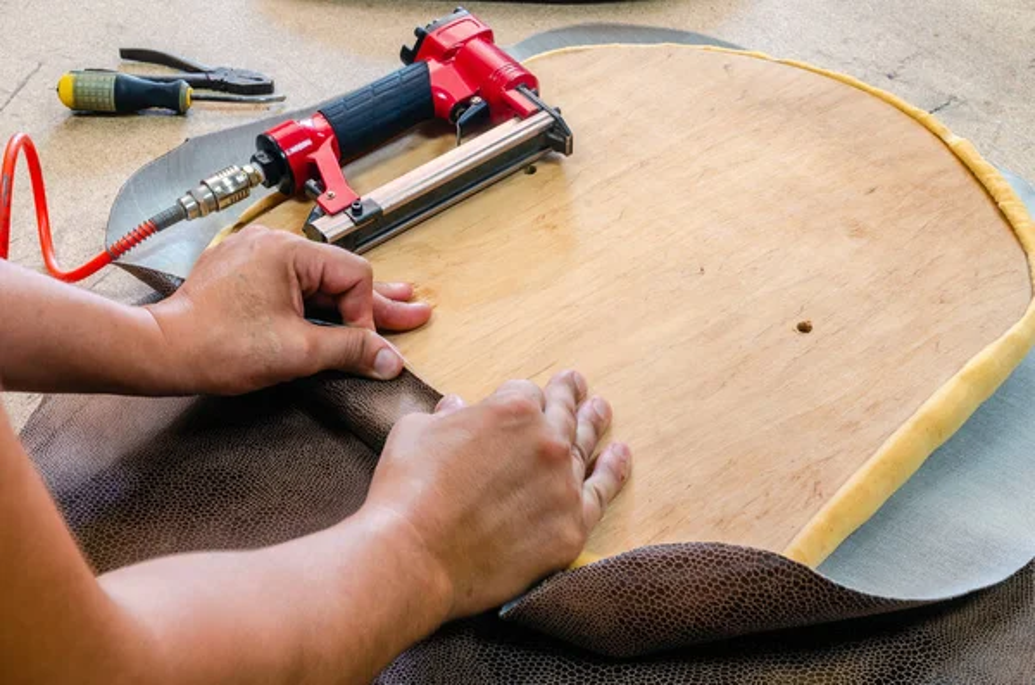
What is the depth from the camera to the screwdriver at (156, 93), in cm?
138.6
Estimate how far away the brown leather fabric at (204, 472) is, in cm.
81.2
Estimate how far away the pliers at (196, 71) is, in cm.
144.6
